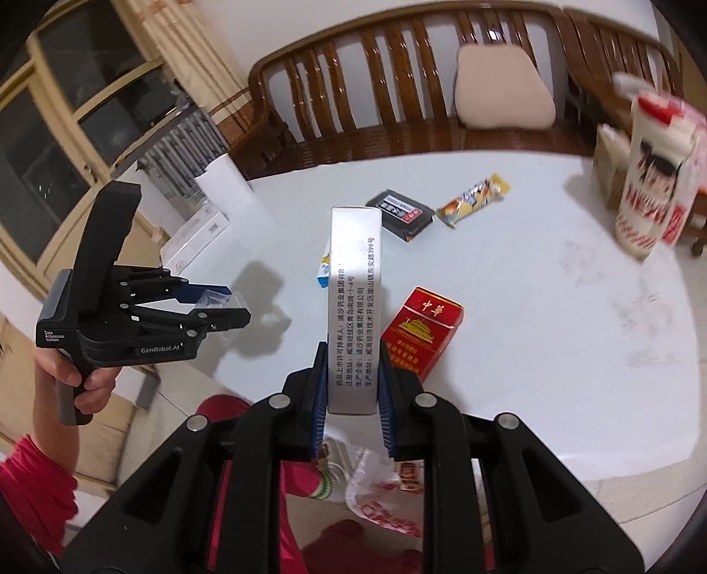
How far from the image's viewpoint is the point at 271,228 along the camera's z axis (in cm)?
48.4

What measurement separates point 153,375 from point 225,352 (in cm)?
119.8

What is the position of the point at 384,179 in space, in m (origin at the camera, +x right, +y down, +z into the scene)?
(0.053, -0.183, 0.451)

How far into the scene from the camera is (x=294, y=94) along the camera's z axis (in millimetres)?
1206

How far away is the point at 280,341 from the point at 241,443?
0.278 m

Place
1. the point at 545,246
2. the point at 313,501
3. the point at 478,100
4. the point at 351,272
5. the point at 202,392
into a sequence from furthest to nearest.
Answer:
1. the point at 202,392
2. the point at 478,100
3. the point at 313,501
4. the point at 545,246
5. the point at 351,272

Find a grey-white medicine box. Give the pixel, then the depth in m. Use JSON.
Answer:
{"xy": [354, 300], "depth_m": 0.101}

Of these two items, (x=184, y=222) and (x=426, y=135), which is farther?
(x=184, y=222)

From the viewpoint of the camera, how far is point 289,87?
1.200 m

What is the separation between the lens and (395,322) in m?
0.259

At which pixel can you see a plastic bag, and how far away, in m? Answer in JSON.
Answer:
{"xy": [380, 495], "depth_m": 0.473}

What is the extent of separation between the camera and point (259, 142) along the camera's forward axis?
1.237m

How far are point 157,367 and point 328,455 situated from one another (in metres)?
1.178

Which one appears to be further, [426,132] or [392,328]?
[426,132]

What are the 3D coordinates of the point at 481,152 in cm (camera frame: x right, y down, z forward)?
(22.9, -23.5, 40.8)

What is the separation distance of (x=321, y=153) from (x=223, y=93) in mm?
664

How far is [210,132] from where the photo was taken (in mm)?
1107

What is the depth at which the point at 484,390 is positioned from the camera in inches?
8.26

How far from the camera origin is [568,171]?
31.3 centimetres
